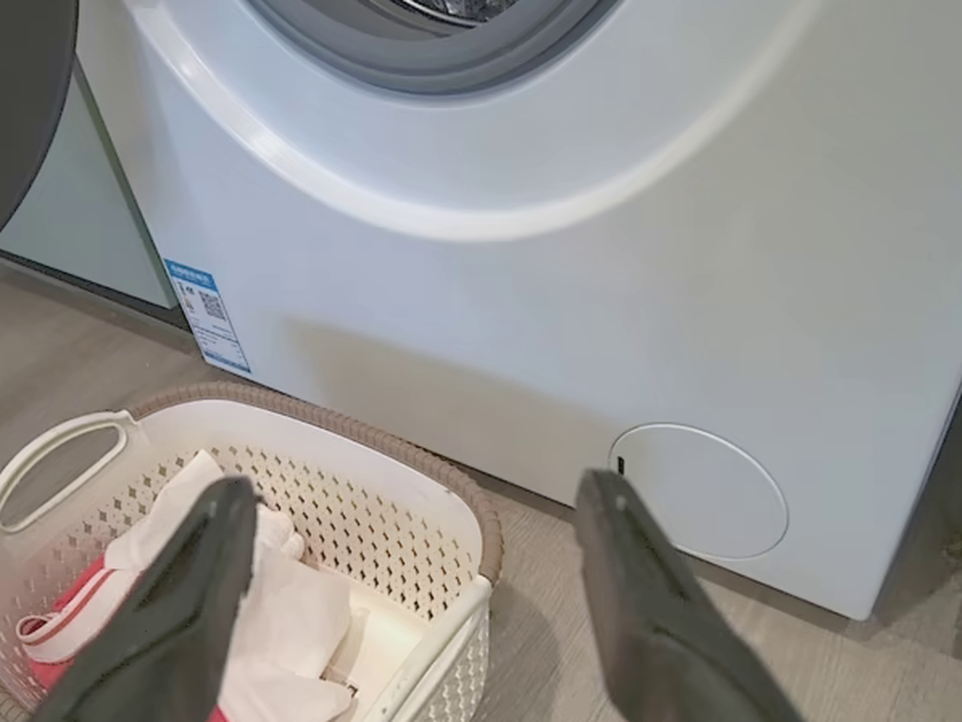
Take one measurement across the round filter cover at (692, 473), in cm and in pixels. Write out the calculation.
Physical span ≈ 10.8 cm
Edges: (651, 424), (759, 555)
Span in pixels = √((759 − 651)² + (555 − 424)²) = 170 px
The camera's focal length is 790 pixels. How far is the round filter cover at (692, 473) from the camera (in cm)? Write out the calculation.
Distance from the camera = focal length × physical span / span in pixels = 790 × 10.8 / 170 = 50.2 cm
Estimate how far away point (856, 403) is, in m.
0.375
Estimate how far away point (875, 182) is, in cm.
30.7
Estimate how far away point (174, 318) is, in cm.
78.7
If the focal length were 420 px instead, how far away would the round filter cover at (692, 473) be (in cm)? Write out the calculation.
Distance from the camera = focal length × physical span / span in pixels = 420 × 10.8 / 170 = 26.7 cm
